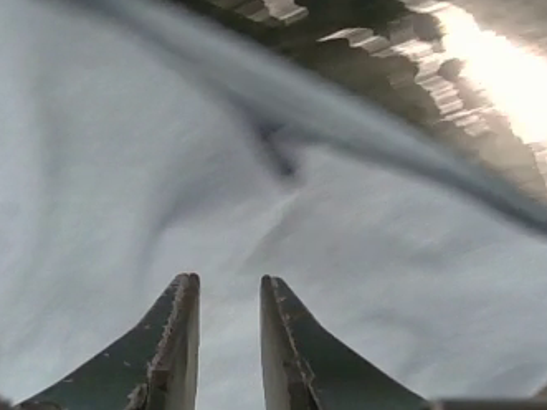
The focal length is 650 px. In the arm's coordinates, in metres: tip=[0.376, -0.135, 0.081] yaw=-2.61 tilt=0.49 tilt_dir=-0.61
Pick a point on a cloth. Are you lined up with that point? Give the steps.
Cloth: at (116, 147)
Where the gripper would land: (276, 180)
Error right in the image ≈ -0.055 m
Error up in the image ≈ 0.009 m
Image right, in the arm's axes = (cos(yaw), sin(yaw)) = (cos(-2.61), sin(-2.61)) = (-0.862, -0.507)
Image up, in the arm's axes = (-sin(yaw), cos(yaw)) = (0.507, -0.862)
Move = error right * image right + error up * image up = -0.055 * (-0.862, -0.507) + 0.009 * (0.507, -0.862) = (0.052, 0.020) m
Target = tip + move = (0.376, -0.135) + (0.052, 0.020) = (0.428, -0.115) m
Distance to move = sqrt(0.052^2 + 0.020^2) = 0.056 m
Lined up (within 0.02 m)? 0.056 >= 0.02, so no
